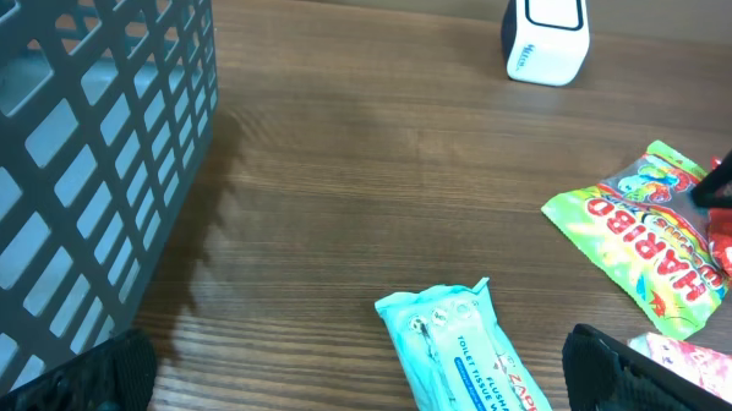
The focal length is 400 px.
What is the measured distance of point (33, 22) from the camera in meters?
0.124

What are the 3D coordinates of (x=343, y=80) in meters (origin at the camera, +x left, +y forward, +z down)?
(0.027, 0.468, -0.148)

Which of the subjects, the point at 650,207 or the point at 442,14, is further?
the point at 442,14

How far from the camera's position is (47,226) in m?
0.146

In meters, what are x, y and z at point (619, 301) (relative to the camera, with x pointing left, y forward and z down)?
(-0.203, 0.316, 0.077)

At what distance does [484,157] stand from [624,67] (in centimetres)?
32.5

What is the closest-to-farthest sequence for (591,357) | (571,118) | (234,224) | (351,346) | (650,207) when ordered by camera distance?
(591,357) → (351,346) → (234,224) → (650,207) → (571,118)

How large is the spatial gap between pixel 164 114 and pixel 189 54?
0.054m

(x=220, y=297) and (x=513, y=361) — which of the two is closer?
(x=513, y=361)

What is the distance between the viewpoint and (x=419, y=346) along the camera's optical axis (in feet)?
0.828

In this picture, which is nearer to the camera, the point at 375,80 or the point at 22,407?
the point at 22,407

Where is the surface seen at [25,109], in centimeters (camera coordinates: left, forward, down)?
(11.0, 12.6, -3.1)

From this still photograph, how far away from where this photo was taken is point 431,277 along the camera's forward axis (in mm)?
312

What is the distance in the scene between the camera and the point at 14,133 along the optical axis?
0.123 metres

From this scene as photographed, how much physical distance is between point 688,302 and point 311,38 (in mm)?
486

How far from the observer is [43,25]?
129mm

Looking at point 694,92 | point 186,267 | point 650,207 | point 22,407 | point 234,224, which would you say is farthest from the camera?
point 694,92

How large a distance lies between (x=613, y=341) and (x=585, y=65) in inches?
22.87

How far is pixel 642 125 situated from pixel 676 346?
313mm

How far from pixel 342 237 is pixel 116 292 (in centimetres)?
16.4

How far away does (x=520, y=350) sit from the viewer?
0.282 metres

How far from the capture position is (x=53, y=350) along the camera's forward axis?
0.524 feet

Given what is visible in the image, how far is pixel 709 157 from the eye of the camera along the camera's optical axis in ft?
1.479
